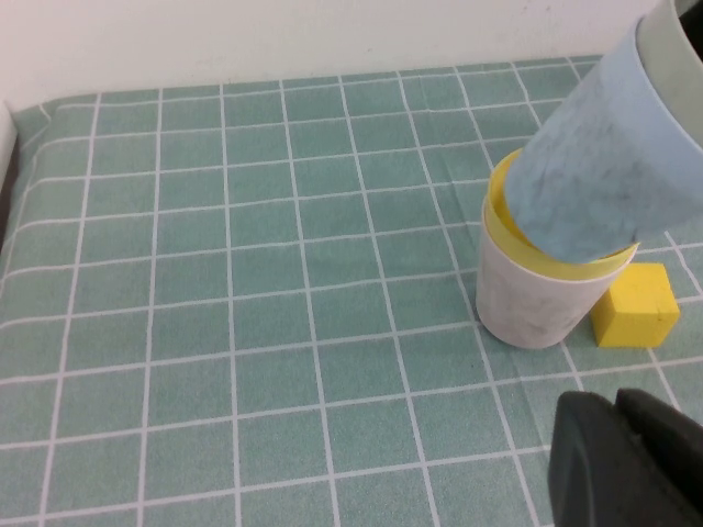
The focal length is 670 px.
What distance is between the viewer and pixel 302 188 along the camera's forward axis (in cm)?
48.9

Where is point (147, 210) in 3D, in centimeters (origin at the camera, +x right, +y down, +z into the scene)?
(-14.6, -4.4, 47.4)

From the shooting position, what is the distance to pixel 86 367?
0.391m

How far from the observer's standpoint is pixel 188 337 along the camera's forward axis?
40.4cm

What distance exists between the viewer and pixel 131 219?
46.8cm

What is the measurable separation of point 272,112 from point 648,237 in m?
0.353

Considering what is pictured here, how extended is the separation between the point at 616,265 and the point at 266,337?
0.661 ft

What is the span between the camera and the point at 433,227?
1.519 ft

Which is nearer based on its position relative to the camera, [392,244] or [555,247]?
[555,247]

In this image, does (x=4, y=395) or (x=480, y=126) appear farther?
(x=480, y=126)

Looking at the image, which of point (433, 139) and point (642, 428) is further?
point (433, 139)

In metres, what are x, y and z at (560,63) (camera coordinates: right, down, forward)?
(0.182, -0.184, 0.593)

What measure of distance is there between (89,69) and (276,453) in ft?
1.200

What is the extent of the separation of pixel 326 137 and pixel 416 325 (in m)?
0.191

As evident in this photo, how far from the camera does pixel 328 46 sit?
56.1 centimetres

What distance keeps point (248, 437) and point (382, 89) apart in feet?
1.078

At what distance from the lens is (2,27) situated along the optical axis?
50.8 centimetres

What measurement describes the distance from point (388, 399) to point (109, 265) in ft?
0.674

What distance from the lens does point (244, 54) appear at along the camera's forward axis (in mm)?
555

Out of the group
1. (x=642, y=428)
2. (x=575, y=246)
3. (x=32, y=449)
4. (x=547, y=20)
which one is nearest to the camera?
(x=642, y=428)

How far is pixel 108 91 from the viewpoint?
0.562 meters

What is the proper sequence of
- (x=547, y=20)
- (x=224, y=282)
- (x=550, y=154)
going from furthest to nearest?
1. (x=547, y=20)
2. (x=224, y=282)
3. (x=550, y=154)

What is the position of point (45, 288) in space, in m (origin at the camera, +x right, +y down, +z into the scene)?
(-0.196, 0.010, 0.428)
